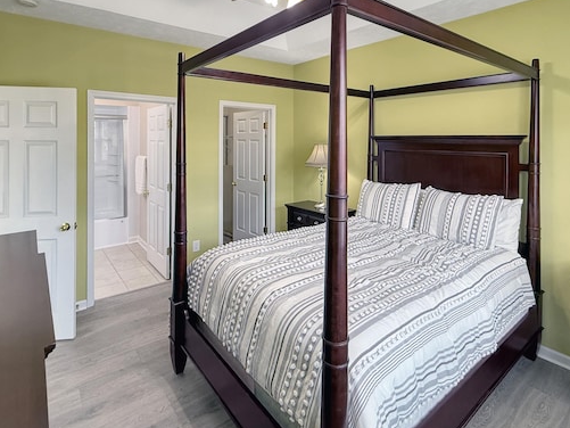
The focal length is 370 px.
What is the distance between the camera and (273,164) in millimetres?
4792

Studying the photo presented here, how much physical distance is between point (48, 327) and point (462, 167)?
2939mm

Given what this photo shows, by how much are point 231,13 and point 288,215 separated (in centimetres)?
222

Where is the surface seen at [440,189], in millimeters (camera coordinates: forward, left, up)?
(3150, -1326, 210)

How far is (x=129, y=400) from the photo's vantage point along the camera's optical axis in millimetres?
2268

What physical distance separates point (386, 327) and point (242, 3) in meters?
3.37

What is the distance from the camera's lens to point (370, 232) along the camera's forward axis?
291 cm

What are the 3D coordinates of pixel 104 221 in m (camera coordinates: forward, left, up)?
(5.54, 2.69, -0.11)

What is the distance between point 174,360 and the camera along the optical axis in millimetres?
2476

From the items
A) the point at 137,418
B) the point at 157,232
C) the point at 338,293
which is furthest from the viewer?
the point at 157,232

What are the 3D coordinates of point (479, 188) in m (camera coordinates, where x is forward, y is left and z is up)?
(2.91, -1.53, 0.20)

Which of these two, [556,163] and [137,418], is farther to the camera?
[556,163]

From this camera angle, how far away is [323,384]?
1.20 m

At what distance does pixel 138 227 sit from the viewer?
5739 millimetres

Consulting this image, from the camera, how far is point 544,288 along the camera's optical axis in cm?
272

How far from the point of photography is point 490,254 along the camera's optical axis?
7.74ft

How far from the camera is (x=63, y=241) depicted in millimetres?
2939

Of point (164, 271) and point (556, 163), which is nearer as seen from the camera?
point (556, 163)

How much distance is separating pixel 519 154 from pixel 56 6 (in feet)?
11.9

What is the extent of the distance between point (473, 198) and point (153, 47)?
3.21 meters

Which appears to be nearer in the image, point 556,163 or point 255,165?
point 556,163

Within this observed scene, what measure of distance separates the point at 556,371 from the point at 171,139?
386 cm

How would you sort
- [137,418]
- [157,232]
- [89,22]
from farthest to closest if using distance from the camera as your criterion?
[157,232]
[89,22]
[137,418]
